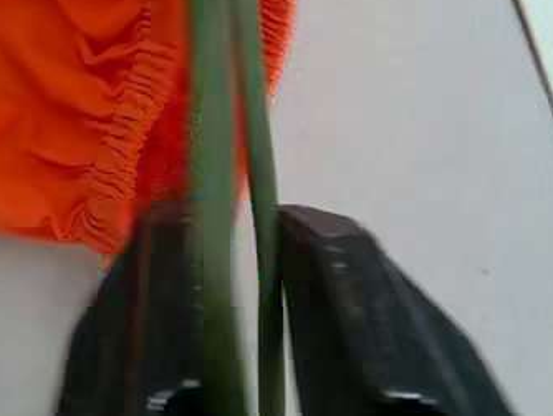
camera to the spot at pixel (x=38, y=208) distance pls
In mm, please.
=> Somewhere near 149 mm.
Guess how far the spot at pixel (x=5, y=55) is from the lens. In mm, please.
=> Depth: 151 mm.
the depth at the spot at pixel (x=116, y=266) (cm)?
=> Approximately 7.4 cm.
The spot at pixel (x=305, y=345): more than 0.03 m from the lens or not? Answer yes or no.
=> yes
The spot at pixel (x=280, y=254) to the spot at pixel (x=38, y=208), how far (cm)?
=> Straight line: 8.3 cm.
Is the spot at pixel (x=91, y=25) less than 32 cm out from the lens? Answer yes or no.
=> yes
